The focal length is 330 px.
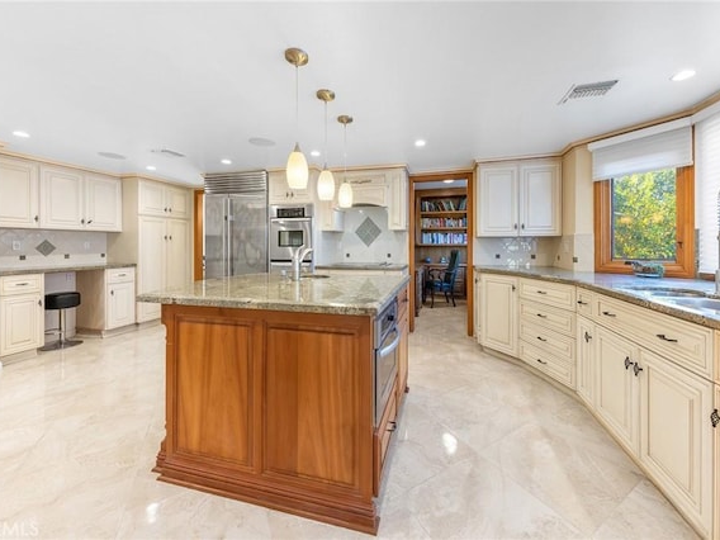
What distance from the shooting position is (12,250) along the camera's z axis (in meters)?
4.05

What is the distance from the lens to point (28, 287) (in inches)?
143

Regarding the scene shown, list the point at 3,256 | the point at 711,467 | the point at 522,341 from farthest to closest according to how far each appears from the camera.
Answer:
the point at 3,256 > the point at 522,341 > the point at 711,467

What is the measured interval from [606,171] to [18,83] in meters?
4.69

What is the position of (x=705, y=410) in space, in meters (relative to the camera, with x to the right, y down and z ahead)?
(1.34, 0.54, 1.23)

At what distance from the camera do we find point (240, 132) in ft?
10.3

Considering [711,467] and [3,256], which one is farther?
[3,256]

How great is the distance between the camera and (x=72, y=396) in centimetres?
268

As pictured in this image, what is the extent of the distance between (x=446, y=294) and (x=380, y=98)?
534 centimetres

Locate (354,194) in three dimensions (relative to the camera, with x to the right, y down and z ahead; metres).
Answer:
(-0.07, -1.03, 4.49)

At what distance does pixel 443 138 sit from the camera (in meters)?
3.27

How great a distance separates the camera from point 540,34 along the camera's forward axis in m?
1.66

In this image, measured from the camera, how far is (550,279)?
2689mm

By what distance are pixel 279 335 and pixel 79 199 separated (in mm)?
4539

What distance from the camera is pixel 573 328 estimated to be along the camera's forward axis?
2.47m

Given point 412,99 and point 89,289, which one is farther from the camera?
point 89,289

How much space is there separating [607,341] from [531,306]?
1.04m

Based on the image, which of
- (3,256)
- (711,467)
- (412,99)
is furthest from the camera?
(3,256)

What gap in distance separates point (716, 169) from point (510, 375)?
219 cm

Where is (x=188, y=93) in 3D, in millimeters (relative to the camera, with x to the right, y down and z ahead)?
(-1202, -1244, 2350)

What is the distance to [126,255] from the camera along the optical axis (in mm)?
4934

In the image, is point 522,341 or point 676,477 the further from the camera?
point 522,341

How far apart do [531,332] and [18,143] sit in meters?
5.41
